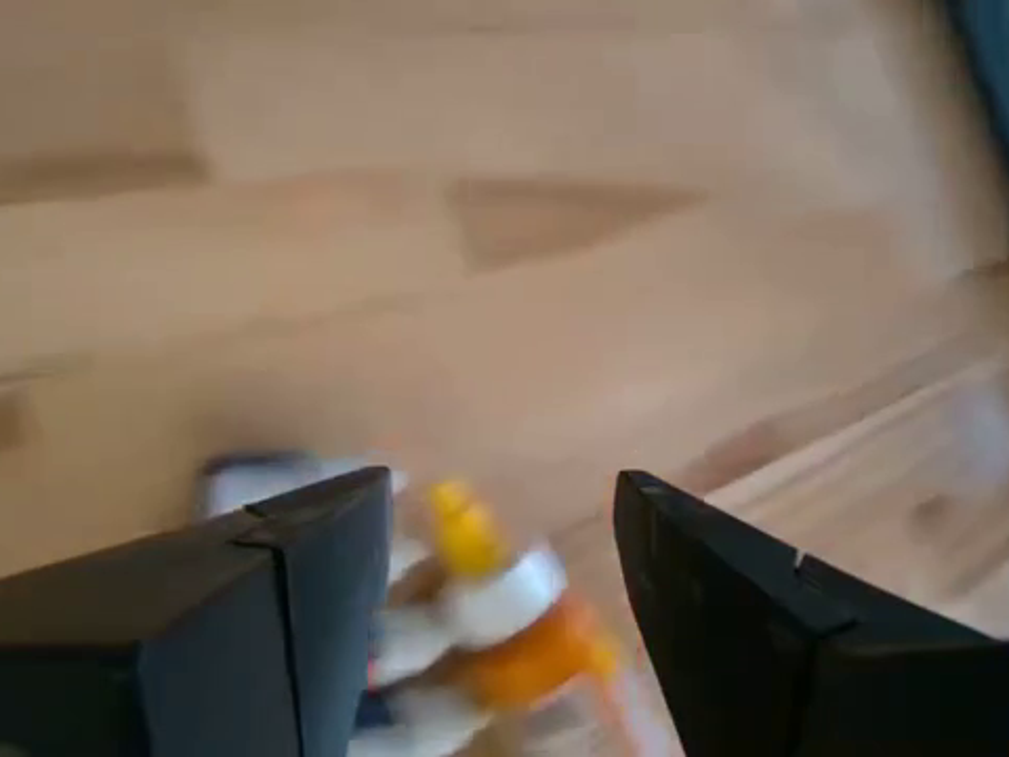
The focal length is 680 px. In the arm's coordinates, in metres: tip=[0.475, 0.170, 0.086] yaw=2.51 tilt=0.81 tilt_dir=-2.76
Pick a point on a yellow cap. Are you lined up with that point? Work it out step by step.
Yellow cap: at (467, 535)
Spot straight below the gripper: (323, 537)
Error right in the image ≈ 0.032 m
Error up in the image ≈ 0.001 m
Image right, in the arm's axes = (cos(yaw), sin(yaw)) = (cos(2.51), sin(2.51)) = (-0.807, 0.590)
Image up, in the arm's axes = (-sin(yaw), cos(yaw)) = (-0.590, -0.807)
Move = error right × image right + error up × image up = 0.032 × (-0.807, 0.590) + 0.001 × (-0.590, -0.807) = (-0.026, 0.018) m
Target = tip + move = (0.475, 0.170) + (-0.026, 0.018) = (0.449, 0.188) m
Length of the move = √((-0.026)² + 0.018²) = 0.032 m
Lined up (within 0.02 m)? 0.032 ≥ 0.02, so no
